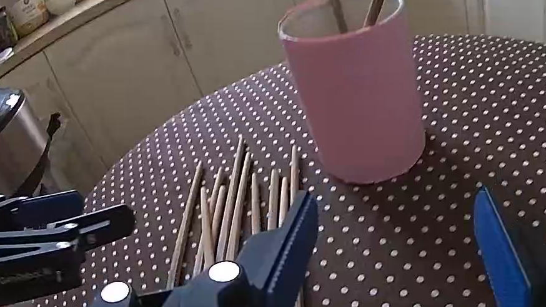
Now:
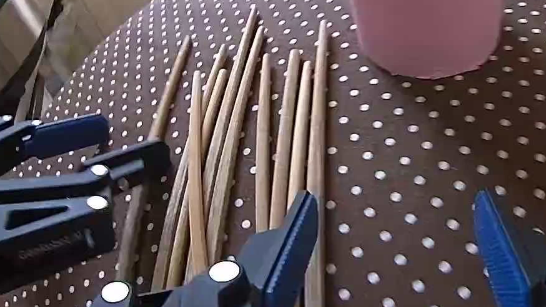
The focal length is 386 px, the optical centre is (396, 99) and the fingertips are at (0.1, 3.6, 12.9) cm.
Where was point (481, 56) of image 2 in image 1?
[411, 162]
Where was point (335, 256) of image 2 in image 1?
[311, 305]
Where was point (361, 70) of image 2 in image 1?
[323, 181]
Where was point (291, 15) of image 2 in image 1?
[270, 143]
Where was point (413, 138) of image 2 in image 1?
[361, 225]
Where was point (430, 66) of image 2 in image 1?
[372, 174]
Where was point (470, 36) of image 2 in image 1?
[399, 148]
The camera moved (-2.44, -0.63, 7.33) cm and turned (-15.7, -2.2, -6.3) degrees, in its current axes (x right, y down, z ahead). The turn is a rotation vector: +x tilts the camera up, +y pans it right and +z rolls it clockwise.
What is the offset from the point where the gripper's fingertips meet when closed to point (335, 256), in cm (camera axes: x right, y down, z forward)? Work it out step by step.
Match in image 1: (311, 305)
Lens distortion: too large to triangulate
Depth ≈ 13.5 cm
Right of the camera ≈ -2.3 cm
Down from the camera ≈ 5.9 cm
Offset = (right, down, depth) - fingertips = (-2.3, 5.9, 13.5) - (0.1, 3.6, 12.9) = (-2.4, 2.3, 0.6) cm
Is that point where the fingertips would close? no
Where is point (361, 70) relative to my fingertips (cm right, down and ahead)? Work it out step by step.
Match in image 1: (323, 181)
Lens distortion: too large to triangulate
Depth ≈ 20.1 cm
Right of the camera = (x - centre x) * depth / focal length = (361 - 396) * 20.1 / 386 = -1.8 cm
Down from the camera = (y - centre y) * depth / focal length = (70 - 99) * 20.1 / 386 = -1.5 cm
Offset = (right, down, depth) - fingertips = (-1.8, -1.5, 20.1) - (0.1, 3.6, 12.9) = (-1.9, -5.1, 7.2) cm
Is that point where the fingertips would close? no
